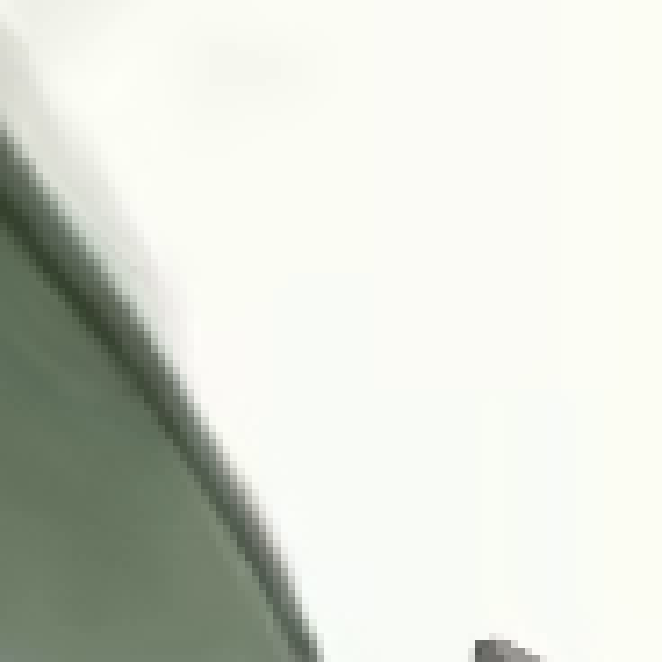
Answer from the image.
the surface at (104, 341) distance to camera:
239 millimetres.
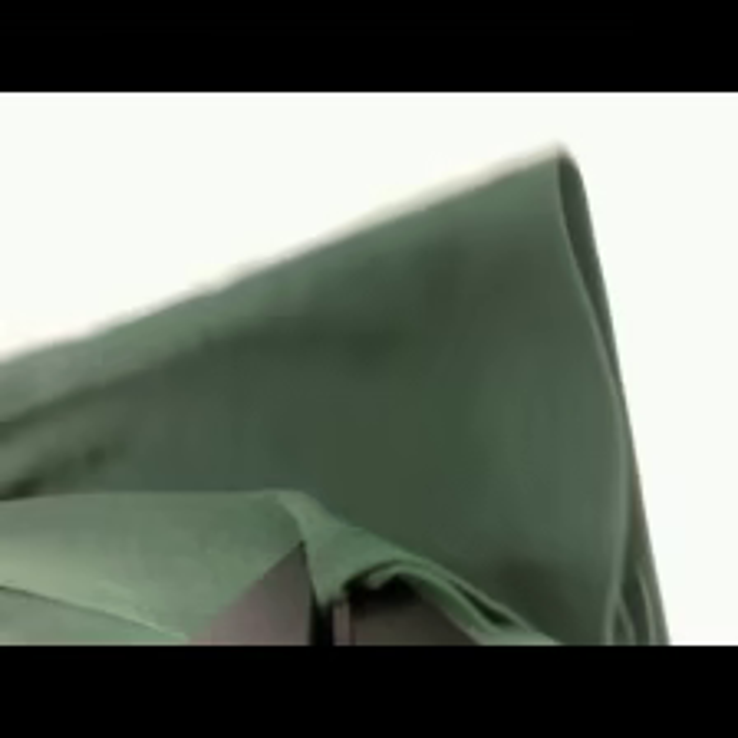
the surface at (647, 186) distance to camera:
188 millimetres.
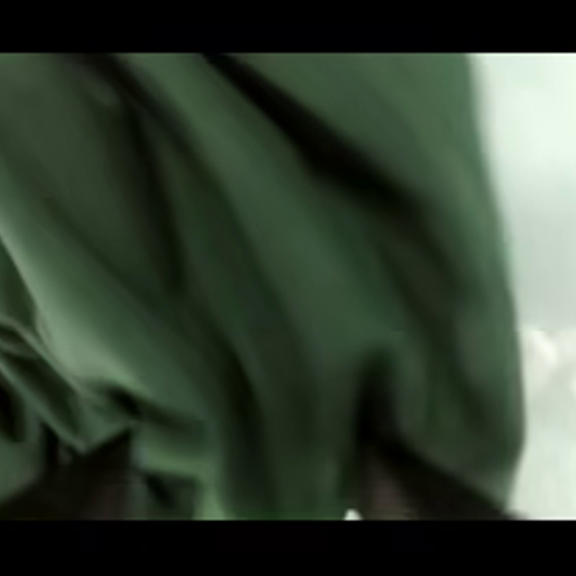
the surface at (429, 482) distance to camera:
149 millimetres.
